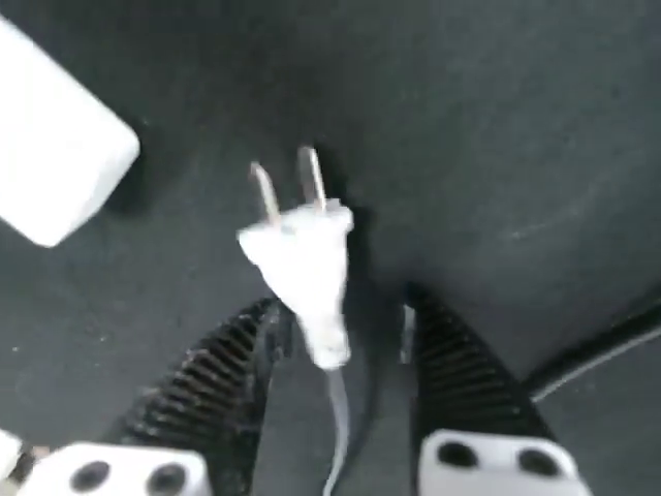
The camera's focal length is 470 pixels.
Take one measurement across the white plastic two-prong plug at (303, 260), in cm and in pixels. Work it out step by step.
Physical size ≈ 2.3 cm
Endpoints: (266, 283), (346, 236)
Apparent size = sqrt((346 - 266)^2 + (283 - 236)^2) = 93 px
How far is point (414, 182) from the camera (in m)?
0.11
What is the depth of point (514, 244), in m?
0.11
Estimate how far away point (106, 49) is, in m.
0.10
